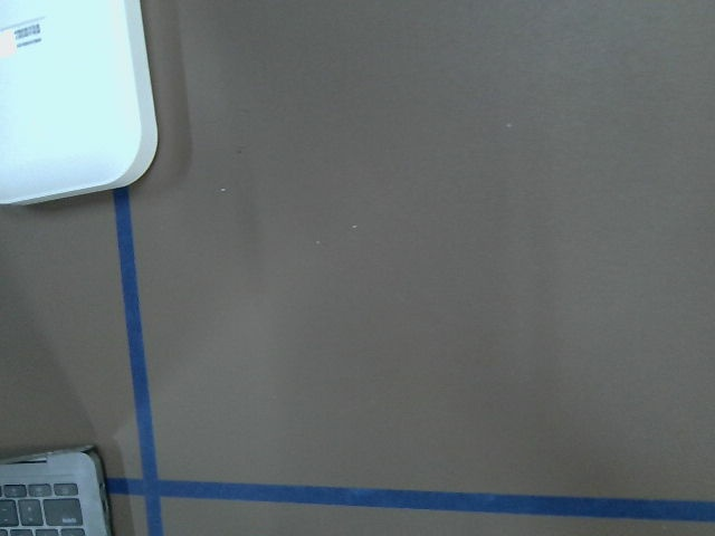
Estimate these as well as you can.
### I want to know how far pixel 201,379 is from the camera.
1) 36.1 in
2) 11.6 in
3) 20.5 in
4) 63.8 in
2

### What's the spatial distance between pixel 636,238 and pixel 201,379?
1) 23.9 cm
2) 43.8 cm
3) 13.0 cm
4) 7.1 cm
1

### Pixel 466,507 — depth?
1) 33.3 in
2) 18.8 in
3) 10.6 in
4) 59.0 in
3

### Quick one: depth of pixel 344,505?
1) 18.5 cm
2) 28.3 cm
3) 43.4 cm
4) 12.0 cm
2

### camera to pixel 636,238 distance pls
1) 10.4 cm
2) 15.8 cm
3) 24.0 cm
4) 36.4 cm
3

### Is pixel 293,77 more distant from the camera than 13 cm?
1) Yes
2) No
1

